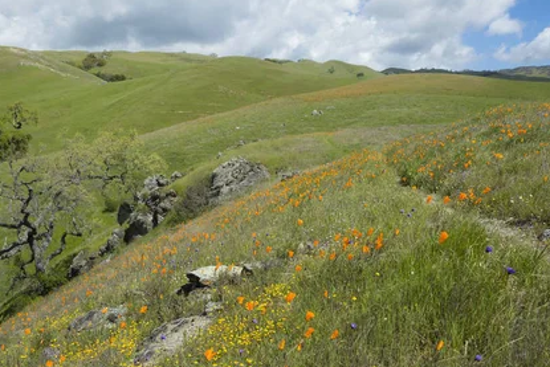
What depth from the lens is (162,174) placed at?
41750 millimetres

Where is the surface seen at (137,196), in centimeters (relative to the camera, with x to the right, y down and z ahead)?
(-1268, 122, 3546)

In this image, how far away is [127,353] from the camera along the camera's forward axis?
488 centimetres

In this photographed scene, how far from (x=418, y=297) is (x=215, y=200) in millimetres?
21340

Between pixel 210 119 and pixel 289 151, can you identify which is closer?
pixel 289 151

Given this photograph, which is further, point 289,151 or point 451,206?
point 289,151

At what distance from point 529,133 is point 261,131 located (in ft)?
132

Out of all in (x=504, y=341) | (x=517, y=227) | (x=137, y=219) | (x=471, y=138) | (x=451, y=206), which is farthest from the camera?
(x=137, y=219)

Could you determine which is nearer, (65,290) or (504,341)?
(504,341)

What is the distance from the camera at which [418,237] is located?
518 centimetres

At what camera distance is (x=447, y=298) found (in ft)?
11.9

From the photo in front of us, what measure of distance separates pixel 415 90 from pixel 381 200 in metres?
61.3

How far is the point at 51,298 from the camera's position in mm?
17768

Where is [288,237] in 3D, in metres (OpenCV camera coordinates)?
(0.22, 1.03, 7.61)

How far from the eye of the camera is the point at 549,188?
691cm

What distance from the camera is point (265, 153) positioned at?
105 ft

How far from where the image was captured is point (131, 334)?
5.56 metres

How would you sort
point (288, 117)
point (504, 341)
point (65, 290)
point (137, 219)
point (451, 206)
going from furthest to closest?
point (288, 117)
point (137, 219)
point (65, 290)
point (451, 206)
point (504, 341)

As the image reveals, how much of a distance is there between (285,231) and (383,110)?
4765 cm

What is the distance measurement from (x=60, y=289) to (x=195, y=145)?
30.4m

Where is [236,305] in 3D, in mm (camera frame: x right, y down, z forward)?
(-505, 1560, 5072)

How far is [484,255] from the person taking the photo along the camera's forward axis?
13.8 feet

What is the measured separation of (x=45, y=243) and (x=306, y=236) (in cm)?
2487
